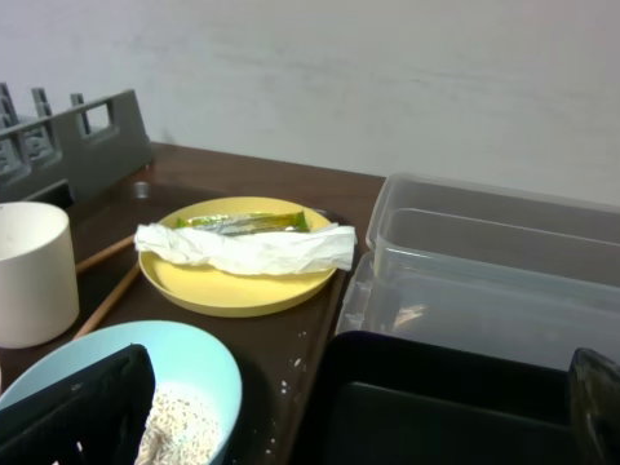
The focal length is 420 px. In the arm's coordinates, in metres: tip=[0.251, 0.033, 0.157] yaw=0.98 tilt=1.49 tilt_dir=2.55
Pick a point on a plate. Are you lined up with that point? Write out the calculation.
Plate: at (235, 274)
Where the gripper would land if lowered straight down: below the image
Error right in the image ≈ -0.101 m
Error up in the image ≈ 0.248 m
Image right, in the arm's axes = (cos(yaw), sin(yaw)) = (cos(0.98), sin(0.98)) = (0.557, 0.830)
Image up, in the arm's axes = (-sin(yaw), cos(yaw)) = (-0.830, 0.557)
Move = error right · image right + error up · image up = -0.101 · (0.557, 0.830) + 0.248 · (-0.830, 0.557) = (-0.262, 0.054) m
New position = tip + move = (0.251, 0.033) + (-0.262, 0.054) = (-0.011, 0.087) m
Distance to move = √((-0.262)² + 0.054²) = 0.268 m
Lined up (within 0.02 m)? 0.268 ≥ 0.02, so no
